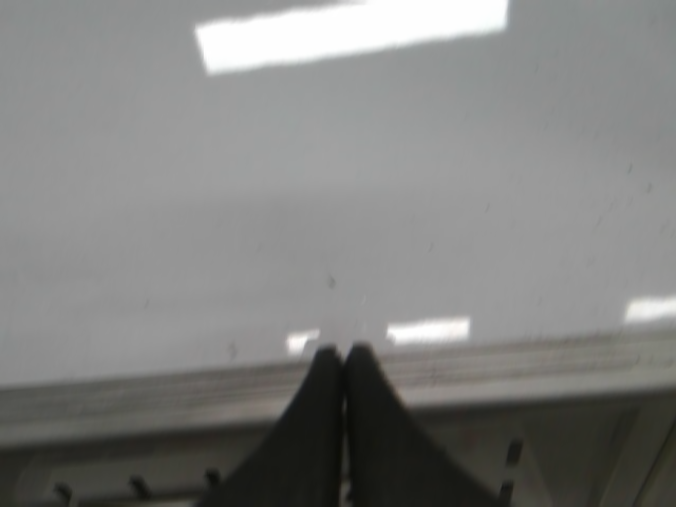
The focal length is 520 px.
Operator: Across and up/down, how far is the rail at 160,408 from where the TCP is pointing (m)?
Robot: 0.062 m to the left, then 0.044 m down.
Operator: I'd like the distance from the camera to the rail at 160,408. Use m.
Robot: Approximately 0.178 m.
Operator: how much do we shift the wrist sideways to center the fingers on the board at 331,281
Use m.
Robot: 0.004 m to the left.
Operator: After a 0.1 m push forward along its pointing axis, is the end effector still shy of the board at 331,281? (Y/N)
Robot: N.
